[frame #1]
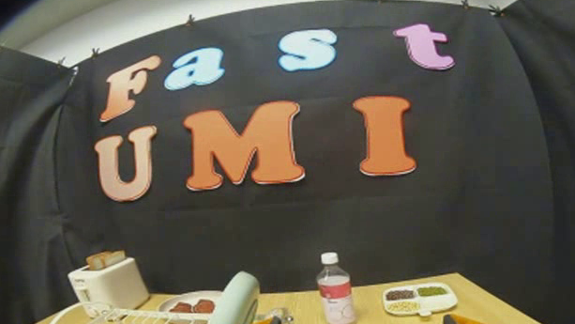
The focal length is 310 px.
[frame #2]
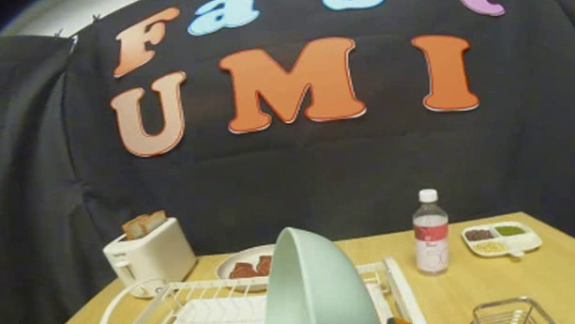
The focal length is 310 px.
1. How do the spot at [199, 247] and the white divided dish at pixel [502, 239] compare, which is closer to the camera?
the white divided dish at pixel [502, 239]
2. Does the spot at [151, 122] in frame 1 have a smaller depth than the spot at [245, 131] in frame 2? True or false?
false
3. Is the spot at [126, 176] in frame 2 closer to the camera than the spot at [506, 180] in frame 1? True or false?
false
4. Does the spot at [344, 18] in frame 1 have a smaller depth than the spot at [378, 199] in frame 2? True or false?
false
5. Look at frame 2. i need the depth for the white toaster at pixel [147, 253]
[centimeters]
57.3 centimetres
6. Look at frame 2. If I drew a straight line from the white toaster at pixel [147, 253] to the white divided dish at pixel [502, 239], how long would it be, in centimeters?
75.1 centimetres
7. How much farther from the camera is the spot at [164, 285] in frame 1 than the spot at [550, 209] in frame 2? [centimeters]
23.9 centimetres
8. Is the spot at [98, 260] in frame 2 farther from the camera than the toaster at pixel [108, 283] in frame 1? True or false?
true
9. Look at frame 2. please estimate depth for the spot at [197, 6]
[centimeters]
82.2 centimetres
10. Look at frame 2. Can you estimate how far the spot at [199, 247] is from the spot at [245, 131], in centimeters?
42.3 centimetres
